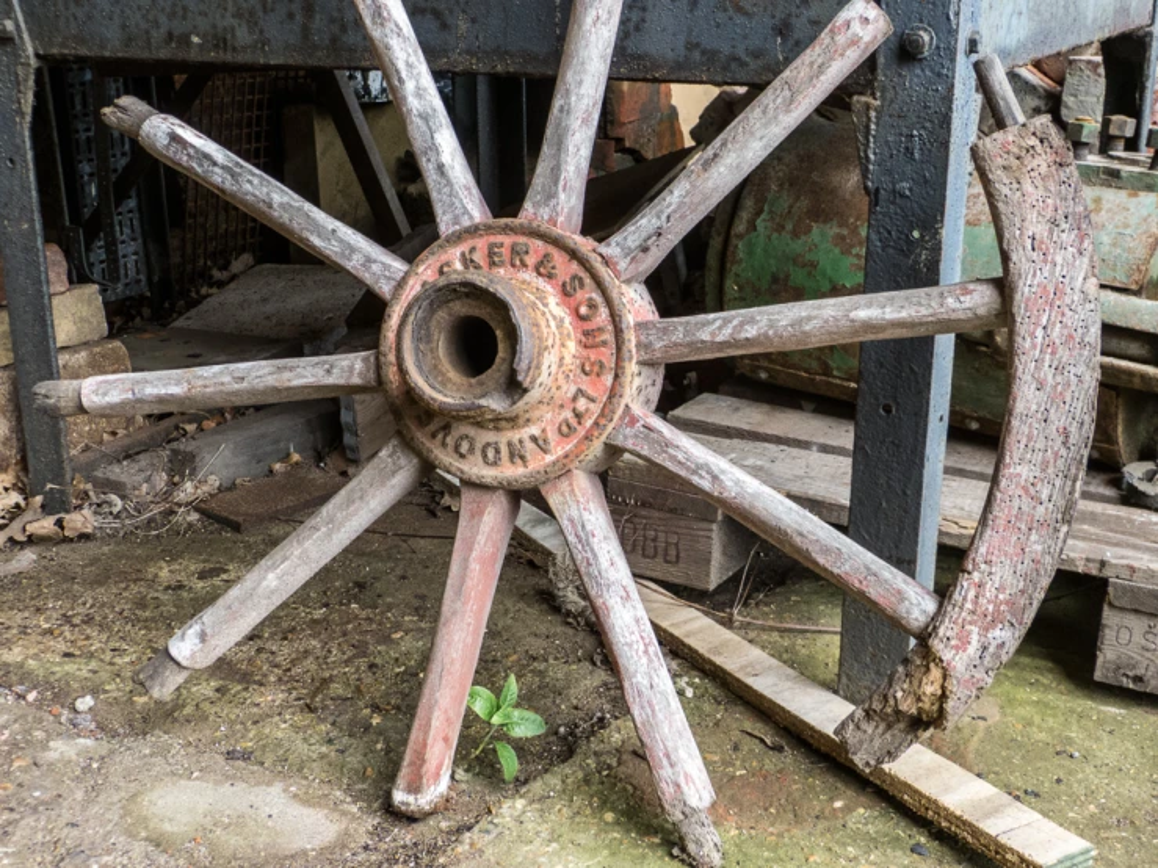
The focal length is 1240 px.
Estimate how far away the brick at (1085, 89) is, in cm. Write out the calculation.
Edges: (1082, 55), (1082, 118)
Actual span ≈ 18.3 cm
Span in pixels = 118 - 55 = 63 px
Distance from the camera = focal length · actual span / span in pixels = 1240 · 18.3 / 63 = 360.2 cm
